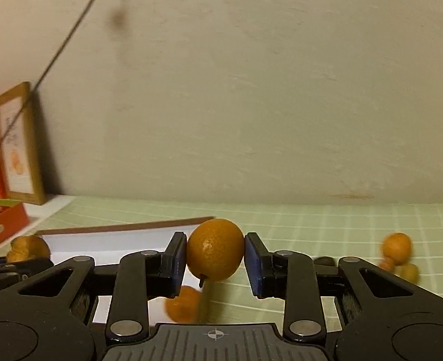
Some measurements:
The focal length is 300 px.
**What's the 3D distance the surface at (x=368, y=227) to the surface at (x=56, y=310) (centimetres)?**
about 42.3 cm

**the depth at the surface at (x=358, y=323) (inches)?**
about 2.3 in

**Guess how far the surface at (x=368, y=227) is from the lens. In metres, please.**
about 0.399 m

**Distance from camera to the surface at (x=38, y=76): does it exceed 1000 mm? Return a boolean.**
false

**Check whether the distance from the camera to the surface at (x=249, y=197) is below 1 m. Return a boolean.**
true

